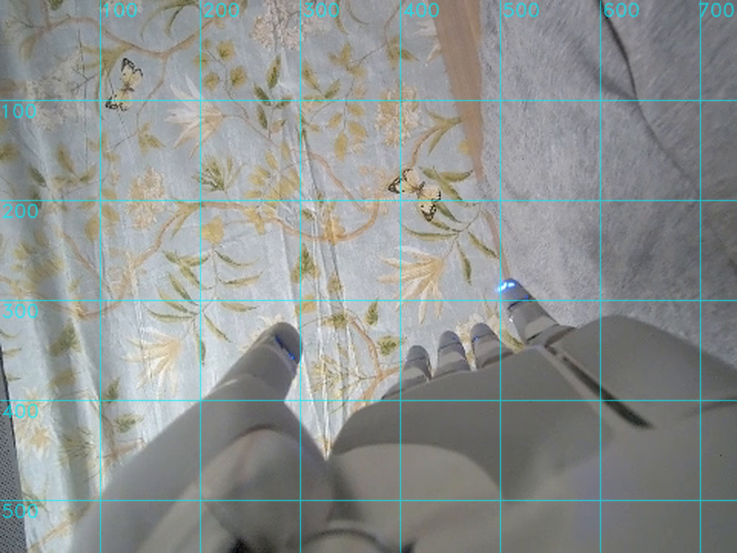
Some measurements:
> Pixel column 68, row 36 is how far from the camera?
Approximately 67.3 cm.
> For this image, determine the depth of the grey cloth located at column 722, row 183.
Approximately 10.3 cm.
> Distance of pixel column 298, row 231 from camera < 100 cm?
Yep.
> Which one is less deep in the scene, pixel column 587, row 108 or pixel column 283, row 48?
Pixel column 587, row 108.
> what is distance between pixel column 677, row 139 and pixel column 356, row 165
Approximately 47.3 cm.
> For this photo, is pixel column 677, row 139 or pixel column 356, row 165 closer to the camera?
Pixel column 677, row 139.
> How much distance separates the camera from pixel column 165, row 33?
Approximately 63.9 cm.
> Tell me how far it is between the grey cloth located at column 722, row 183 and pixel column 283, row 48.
Approximately 63.8 cm.
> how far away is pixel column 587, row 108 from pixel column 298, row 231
Approximately 46.1 cm.
